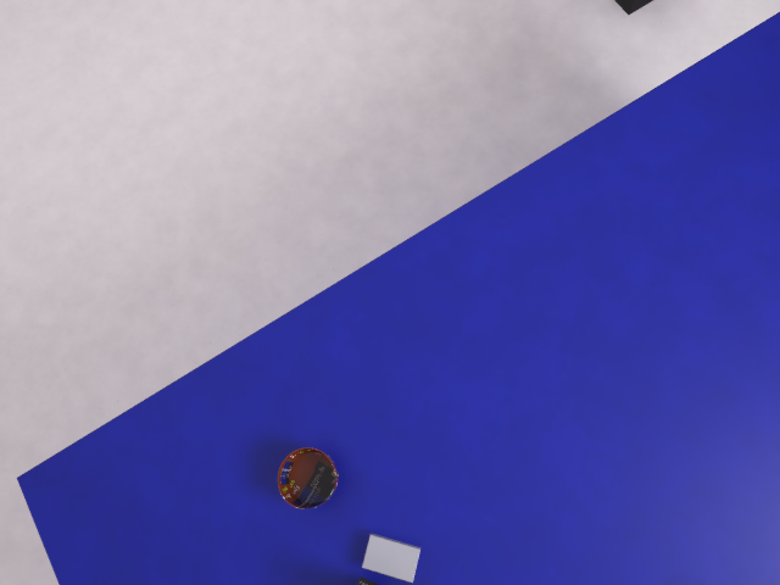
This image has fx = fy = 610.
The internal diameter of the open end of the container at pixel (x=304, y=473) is 6 centimetres.
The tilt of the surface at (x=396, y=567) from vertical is 90°.
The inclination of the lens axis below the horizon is 74°.
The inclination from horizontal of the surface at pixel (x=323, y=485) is 0°.
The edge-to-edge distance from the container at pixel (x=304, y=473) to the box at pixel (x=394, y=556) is 6 centimetres.
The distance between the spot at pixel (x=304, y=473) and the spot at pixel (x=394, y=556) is 13 centimetres.
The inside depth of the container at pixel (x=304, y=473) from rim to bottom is 3 centimetres.
